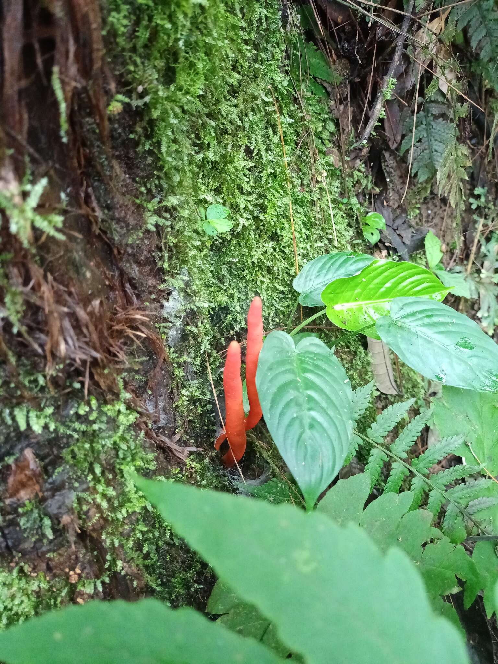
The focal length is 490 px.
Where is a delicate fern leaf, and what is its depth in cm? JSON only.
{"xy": [453, 172], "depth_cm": 44.1}
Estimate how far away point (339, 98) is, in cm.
39.9
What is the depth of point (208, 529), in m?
0.14
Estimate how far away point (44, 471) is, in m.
0.23
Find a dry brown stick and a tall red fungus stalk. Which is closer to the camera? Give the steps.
Dry brown stick: at (287, 175), depth: about 35.4 cm
Tall red fungus stalk: at (236, 387), depth: about 27.1 cm
Comparison: 27.1 < 35.4
Closer to the camera: tall red fungus stalk
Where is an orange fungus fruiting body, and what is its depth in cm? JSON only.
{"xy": [233, 405], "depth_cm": 27.4}
